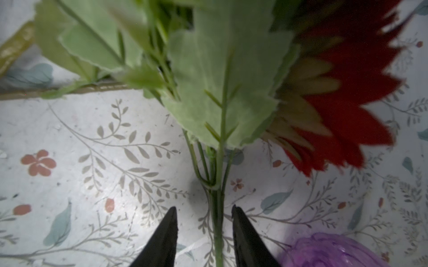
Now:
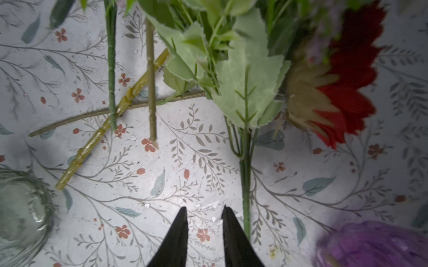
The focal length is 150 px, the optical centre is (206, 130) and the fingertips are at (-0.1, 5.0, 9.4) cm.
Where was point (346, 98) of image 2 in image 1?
[345, 118]
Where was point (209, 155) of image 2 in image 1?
[146, 176]
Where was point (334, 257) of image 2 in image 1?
out of view
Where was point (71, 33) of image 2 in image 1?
out of view
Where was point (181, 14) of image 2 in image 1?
out of view
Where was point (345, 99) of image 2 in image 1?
[344, 119]
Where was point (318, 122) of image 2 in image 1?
[293, 141]
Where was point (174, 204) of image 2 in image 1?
[89, 252]
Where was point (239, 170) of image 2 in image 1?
[189, 193]
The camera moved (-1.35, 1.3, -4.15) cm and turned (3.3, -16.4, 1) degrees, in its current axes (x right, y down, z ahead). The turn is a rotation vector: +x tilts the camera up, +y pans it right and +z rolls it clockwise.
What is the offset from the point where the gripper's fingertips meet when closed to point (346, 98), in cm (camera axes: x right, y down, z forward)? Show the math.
Same point in image 1: (345, 118)
Lens distortion: small
With the camera's turn undone = (345, 118) rotated by (-3.3, 16.4, -1) degrees = (456, 120)
Shift in x = 456 - 346 = 110 px
Pixels from centre = 456 - 206 = 250 px
Depth = (focal length · move right - pixels from centre · move ahead) / shift = (150 · (-1.35) - 250 · (-4.15)) / 110 = (-202.5 - (-1037.5)) / 110 = 835 / 110 = 7.6 cm
Right of the camera ≈ 7.2 cm
Down from the camera ≈ -1.5 cm
Offset = (right, down, depth) - fingertips = (7.2, -1.5, 7.6) - (-0.1, 5.0, 9.4) = (7.3, -6.5, -1.8) cm
Would closing now pinch that exact spot? no
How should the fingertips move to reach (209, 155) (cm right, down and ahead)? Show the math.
Same point in image 1: (146, 176)
Lens distortion: small
With the camera's turn undone = (146, 176) rotated by (-3.3, 16.4, -1) degrees = (192, 183)
Shift in y = 183 - 155 = 28 px
Pixels from centre = 183 - 130 = 53 px
Depth = (focal length · move down - pixels from centre · move ahead) / shift = (150 · 1.3 - 53 · (-4.15)) / 28 = (195 - (-219.95)) / 28 = 414.95 / 28 = 14.8 cm
Right of the camera = (x - centre x) · depth / focal length = (209 - 206) · 14.8 / 150 = 0.3 cm
Down from the camera = (y - centre y) · depth / focal length = (155 - 130) · 14.8 / 150 = 2.5 cm
Offset = (right, down, depth) - fingertips = (0.3, 2.5, 14.8) - (-0.1, 5.0, 9.4) = (0.4, -2.5, 5.4) cm
Would closing now pinch that exact spot? no
